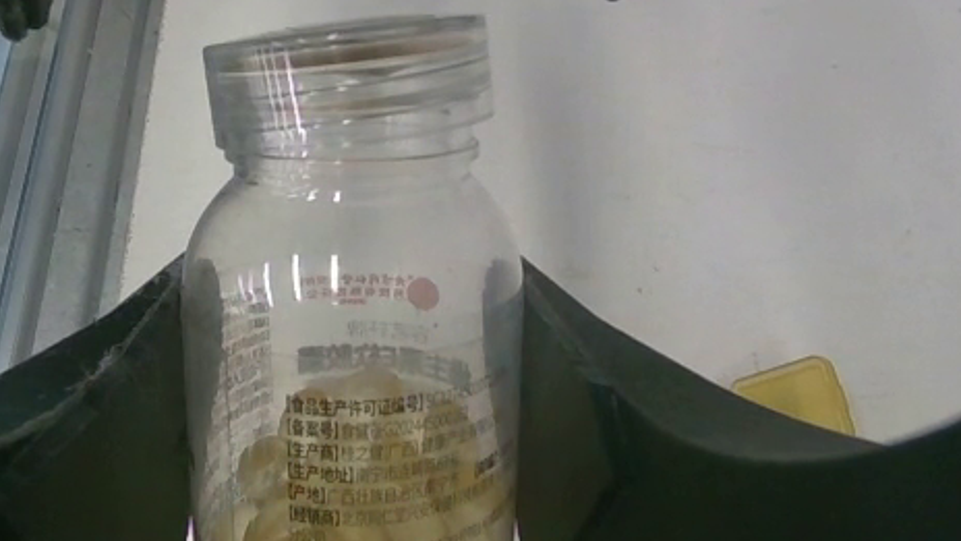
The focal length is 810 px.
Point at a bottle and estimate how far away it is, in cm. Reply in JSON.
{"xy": [353, 280], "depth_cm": 10.5}
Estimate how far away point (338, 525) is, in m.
0.103
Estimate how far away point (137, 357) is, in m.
0.097
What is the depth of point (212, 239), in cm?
11.5
